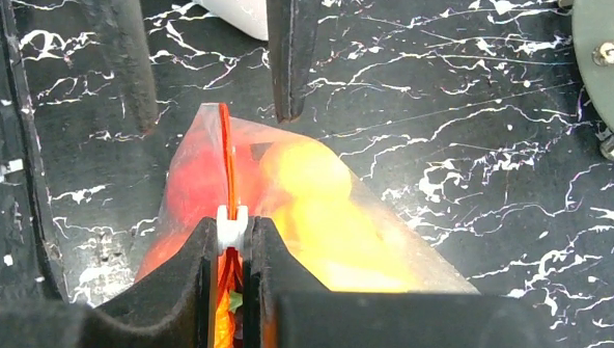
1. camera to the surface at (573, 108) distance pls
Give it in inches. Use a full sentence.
As far as I can tell, the surface at (573, 108) is 17.9 in from the camera.
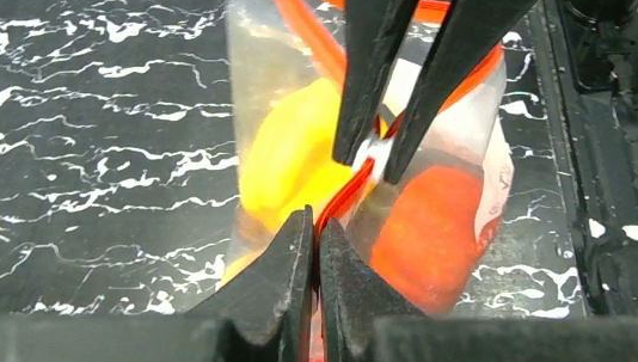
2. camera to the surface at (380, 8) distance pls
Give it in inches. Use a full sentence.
As far as I can tell, the surface at (380, 8) is 4.8 in from the camera.
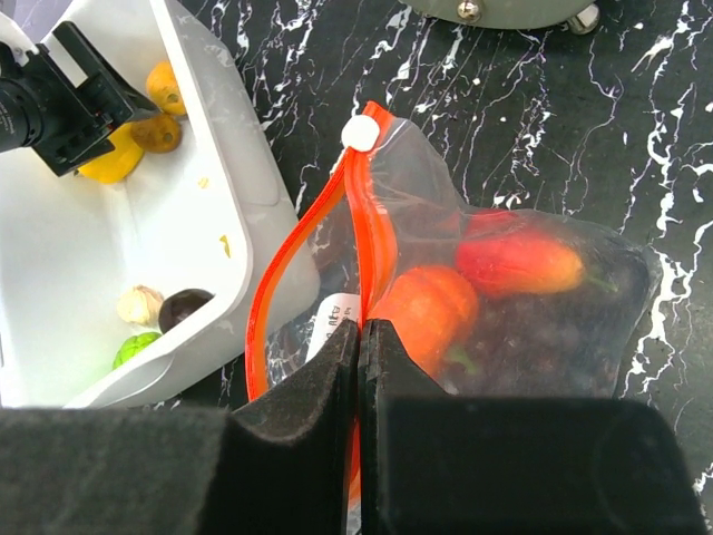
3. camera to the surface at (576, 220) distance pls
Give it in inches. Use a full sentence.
As far as I can tell, the surface at (576, 220) is 14.6 in from the camera.
